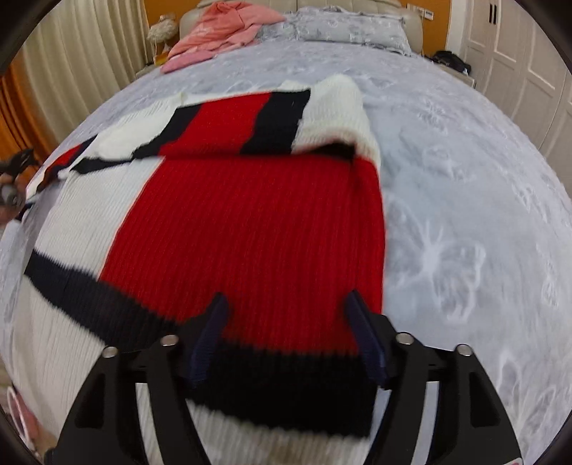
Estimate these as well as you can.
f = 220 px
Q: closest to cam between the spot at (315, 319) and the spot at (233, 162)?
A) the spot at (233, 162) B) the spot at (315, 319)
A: B
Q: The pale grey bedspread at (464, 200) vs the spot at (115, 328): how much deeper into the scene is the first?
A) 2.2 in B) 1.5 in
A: A
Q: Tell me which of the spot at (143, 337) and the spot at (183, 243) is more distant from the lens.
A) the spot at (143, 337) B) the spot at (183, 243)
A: B
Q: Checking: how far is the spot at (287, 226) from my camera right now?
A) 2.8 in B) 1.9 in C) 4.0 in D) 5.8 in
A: D
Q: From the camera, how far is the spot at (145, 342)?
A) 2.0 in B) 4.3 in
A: B
